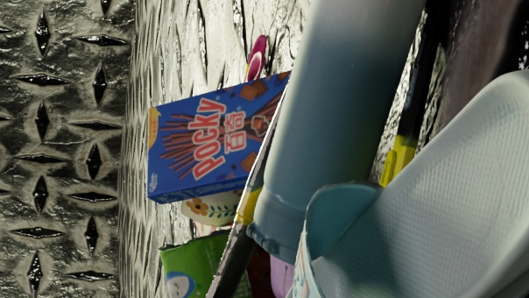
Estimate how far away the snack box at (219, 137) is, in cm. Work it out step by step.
Endpoints: (147, 195), (290, 72)
True size ≈ 15.8 cm
Size in the image = √((290 - 147)² + (195 - 72)²) = 189 px
Focal length ≈ 800 px
Distance from the camera = focal length × true size / size in the image = 800 × 15.8 / 189 = 66.9 cm
